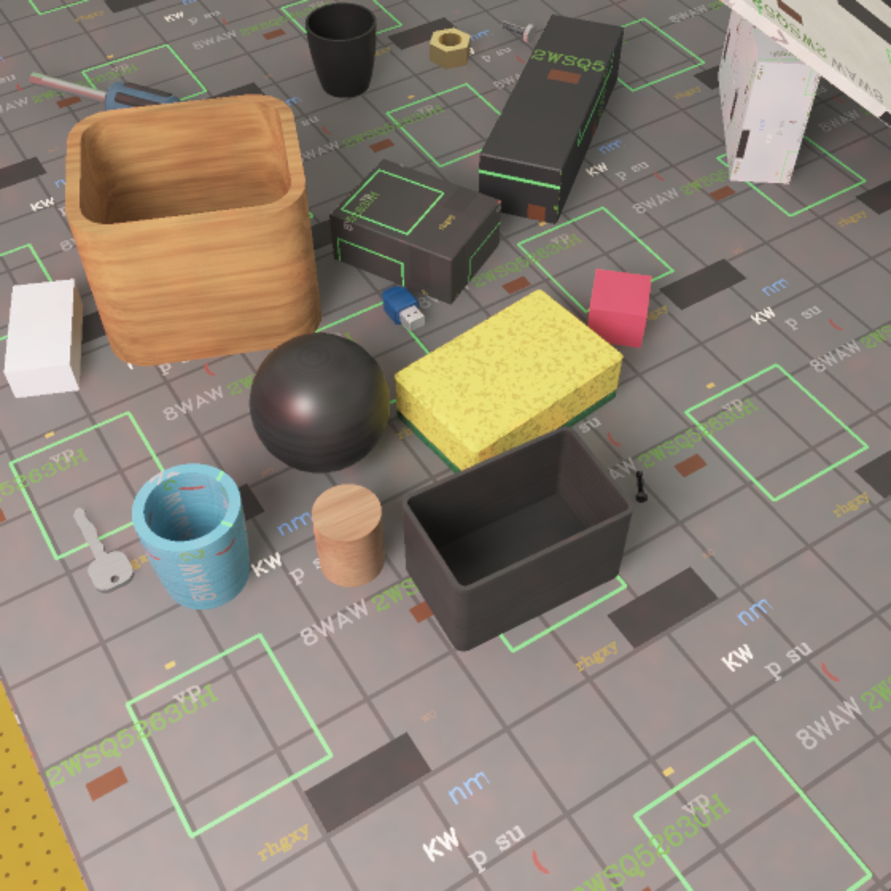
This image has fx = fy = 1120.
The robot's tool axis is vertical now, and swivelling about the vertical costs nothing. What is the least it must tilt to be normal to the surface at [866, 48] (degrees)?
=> 33°
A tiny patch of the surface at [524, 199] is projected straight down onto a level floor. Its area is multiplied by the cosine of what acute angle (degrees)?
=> 90°
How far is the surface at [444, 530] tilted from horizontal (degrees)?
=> 90°
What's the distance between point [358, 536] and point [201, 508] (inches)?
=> 3 inches
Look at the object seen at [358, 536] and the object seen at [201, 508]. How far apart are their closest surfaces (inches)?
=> 1 inch
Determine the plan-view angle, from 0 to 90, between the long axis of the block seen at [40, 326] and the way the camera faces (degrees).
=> 10°
